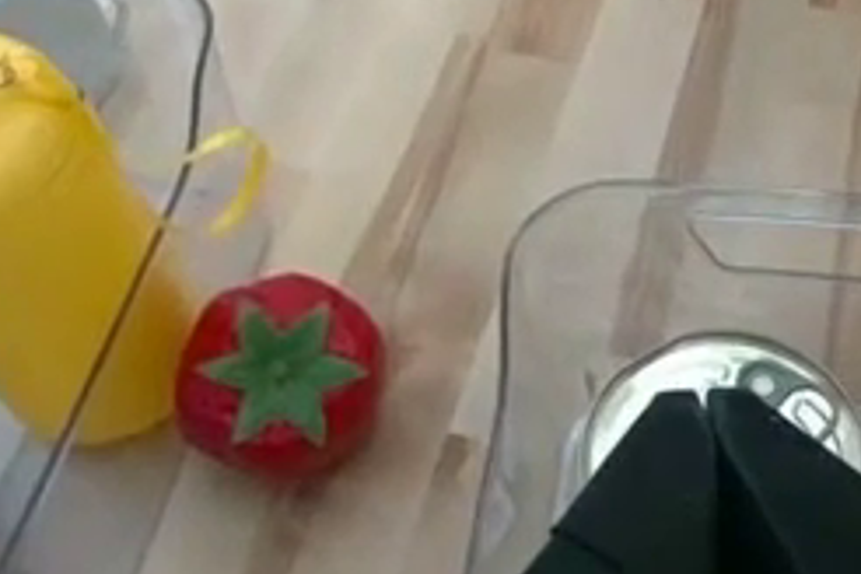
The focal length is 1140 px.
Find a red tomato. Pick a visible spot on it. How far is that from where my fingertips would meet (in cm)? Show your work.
Where the fingertips would meet: pixel (709, 433), depth ≈ 11.0 cm
Red tomato: pixel (281, 376), depth ≈ 34.2 cm
Forward = object depth - fingertip depth = 34.2 - 11.0 = 23.2 cm
Right of the fingertips ≈ -10.8 cm
Down from the fingertips ≈ 2.4 cm
Distance = √(forward² + right² + down²) = √(23.2² + (-10.8)² + 2.4²) = 25.7 cm
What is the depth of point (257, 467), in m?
0.35
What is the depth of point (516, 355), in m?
0.41
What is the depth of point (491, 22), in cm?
49.9
